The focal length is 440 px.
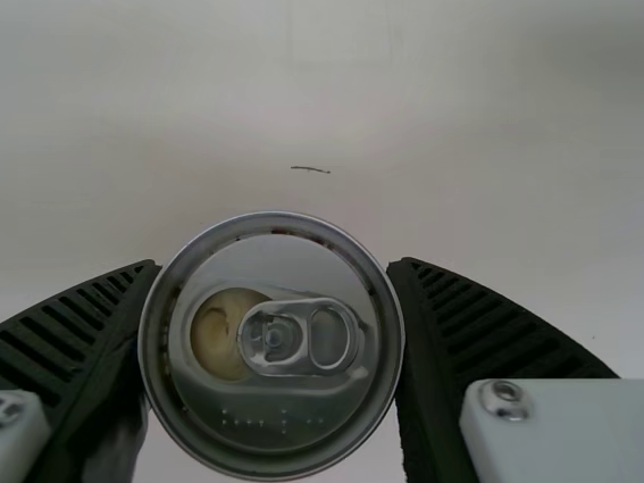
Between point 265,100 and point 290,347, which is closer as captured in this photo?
point 290,347

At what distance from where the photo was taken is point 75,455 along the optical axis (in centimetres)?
6.7

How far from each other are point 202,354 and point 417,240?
0.18 meters

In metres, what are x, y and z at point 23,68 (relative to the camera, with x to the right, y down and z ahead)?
(-0.178, -0.103, 0.255)

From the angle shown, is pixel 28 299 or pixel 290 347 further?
pixel 28 299

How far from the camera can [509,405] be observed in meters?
0.07

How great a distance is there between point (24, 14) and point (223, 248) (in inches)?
10.36

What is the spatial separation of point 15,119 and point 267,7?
165mm

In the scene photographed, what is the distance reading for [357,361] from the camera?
9.9 centimetres

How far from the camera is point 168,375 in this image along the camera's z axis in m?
0.10

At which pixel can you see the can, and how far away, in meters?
(272, 349), 0.098 meters

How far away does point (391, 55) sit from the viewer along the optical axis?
274 mm

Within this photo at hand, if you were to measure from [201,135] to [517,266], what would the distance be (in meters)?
0.20

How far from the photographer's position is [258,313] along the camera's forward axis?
99 mm

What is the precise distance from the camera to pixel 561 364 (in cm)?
8.2

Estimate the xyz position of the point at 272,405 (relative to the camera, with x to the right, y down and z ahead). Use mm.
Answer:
(-11, 35, 95)

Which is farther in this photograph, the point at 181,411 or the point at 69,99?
the point at 69,99

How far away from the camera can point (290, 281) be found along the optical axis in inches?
4.10
